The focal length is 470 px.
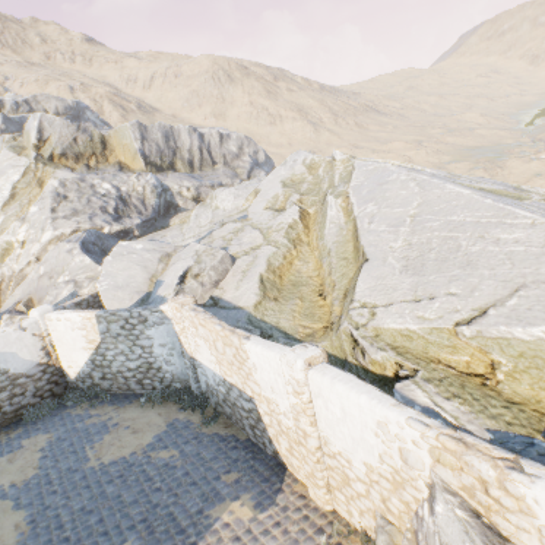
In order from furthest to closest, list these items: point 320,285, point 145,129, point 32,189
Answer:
point 145,129
point 32,189
point 320,285

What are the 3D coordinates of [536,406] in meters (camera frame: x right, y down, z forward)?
(4.50, 2.28, 7.65)

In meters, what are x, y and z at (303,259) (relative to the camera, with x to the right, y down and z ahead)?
(1.12, -0.44, 16.35)

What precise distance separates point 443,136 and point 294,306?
63.5 meters

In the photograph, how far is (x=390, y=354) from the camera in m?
9.37

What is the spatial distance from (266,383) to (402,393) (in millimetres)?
3022

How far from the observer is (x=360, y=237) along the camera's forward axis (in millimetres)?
13954

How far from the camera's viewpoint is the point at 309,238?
17.1 metres

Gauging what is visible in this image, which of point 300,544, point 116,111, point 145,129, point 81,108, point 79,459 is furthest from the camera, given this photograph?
point 116,111

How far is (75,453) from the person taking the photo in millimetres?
13096

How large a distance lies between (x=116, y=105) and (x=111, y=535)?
7206 cm

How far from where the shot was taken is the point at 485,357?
8455 millimetres

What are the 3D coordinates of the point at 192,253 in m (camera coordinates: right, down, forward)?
(-2.83, -0.66, 16.98)

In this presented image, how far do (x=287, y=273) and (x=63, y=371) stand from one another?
8673 mm

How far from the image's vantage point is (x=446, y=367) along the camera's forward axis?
8.90 metres

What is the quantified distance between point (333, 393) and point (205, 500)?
4.50 meters

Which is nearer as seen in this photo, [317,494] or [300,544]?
[300,544]

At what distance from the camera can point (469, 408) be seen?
7.57m

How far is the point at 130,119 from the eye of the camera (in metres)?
70.1

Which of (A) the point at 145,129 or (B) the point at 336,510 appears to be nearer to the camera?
(B) the point at 336,510

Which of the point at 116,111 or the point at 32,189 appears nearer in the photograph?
the point at 32,189

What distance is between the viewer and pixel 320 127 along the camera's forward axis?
237 ft

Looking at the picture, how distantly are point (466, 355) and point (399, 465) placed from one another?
2988 millimetres
